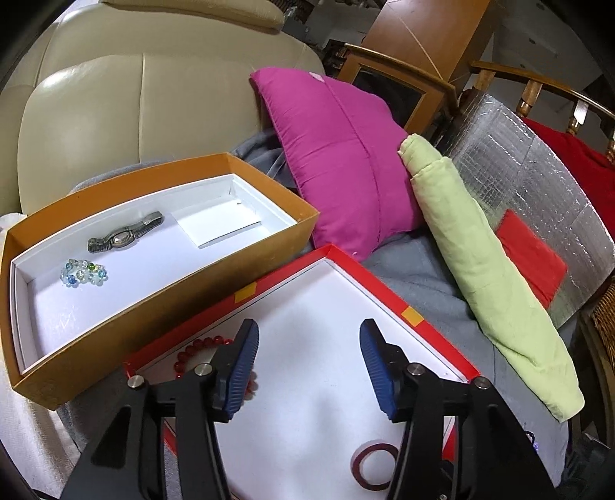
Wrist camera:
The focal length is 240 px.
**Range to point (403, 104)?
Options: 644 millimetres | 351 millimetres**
644 millimetres

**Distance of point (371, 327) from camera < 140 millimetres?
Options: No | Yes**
Yes

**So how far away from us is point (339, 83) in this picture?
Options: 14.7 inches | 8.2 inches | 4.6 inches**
14.7 inches

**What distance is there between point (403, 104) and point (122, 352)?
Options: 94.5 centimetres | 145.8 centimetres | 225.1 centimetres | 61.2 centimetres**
94.5 centimetres

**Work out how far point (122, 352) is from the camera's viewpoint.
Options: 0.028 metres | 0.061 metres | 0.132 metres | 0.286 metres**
0.132 metres

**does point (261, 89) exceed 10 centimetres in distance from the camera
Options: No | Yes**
Yes

